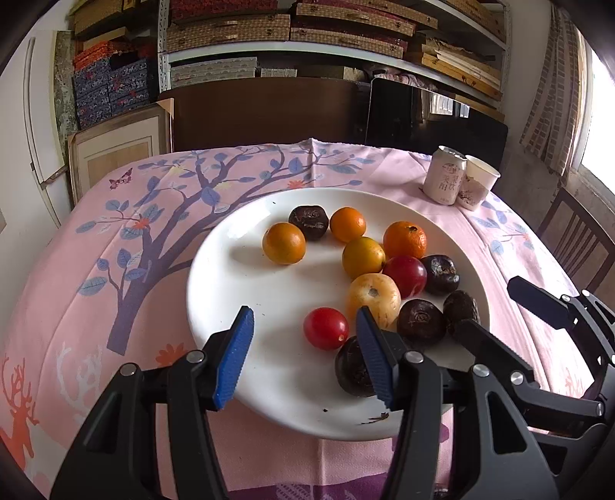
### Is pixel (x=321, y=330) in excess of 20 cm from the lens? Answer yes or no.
no

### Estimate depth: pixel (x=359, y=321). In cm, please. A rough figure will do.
11 cm

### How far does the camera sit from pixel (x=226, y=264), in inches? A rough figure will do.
8 in

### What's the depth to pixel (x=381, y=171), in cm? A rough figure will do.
41 cm

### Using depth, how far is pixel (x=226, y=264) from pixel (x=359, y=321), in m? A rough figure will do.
0.13 m

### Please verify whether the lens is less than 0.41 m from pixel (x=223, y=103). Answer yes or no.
no

